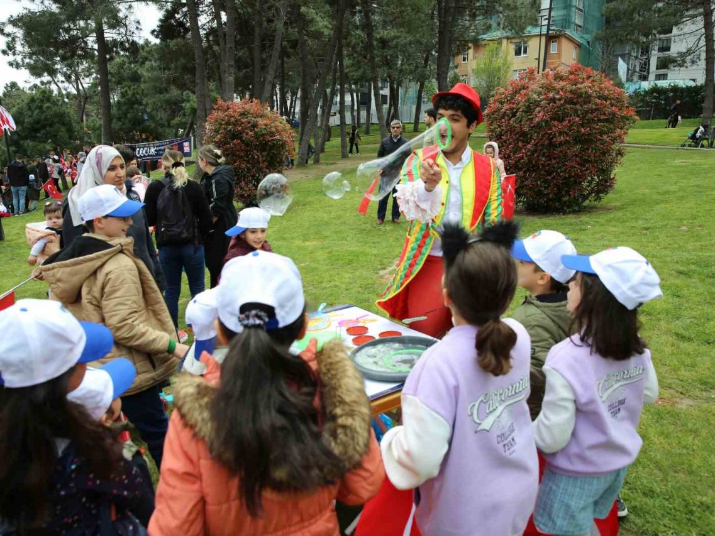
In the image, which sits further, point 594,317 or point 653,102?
point 653,102

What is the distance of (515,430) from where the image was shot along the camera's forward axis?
1843 mm

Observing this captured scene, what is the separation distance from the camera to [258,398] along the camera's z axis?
1303mm

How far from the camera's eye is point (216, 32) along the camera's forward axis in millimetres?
22871

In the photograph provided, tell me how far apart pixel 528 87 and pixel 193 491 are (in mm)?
10317

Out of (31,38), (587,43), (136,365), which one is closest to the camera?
(136,365)

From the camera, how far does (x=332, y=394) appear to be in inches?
58.9

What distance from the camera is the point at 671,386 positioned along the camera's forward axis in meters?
4.04

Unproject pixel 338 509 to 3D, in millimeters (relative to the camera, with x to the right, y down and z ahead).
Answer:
(-109, 1395, 2959)

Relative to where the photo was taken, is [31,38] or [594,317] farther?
[31,38]

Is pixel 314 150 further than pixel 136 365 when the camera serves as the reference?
Yes

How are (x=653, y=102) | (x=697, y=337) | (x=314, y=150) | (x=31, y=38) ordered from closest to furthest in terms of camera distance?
(x=697, y=337)
(x=31, y=38)
(x=314, y=150)
(x=653, y=102)

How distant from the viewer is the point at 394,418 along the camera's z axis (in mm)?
3354

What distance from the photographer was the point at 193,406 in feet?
4.51

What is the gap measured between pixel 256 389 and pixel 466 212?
2.33m

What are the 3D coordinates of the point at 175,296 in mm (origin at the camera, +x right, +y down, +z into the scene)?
(-1882, 292, 5291)

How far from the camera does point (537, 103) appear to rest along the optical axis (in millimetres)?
9714

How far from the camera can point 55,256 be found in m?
3.06

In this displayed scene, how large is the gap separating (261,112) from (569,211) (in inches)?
314

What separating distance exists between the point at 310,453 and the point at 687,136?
27.5 m

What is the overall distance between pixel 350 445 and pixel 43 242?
14.3 ft

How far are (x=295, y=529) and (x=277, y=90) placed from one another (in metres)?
49.1

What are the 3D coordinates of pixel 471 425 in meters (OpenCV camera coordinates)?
(0.38, 0.53, 1.72)
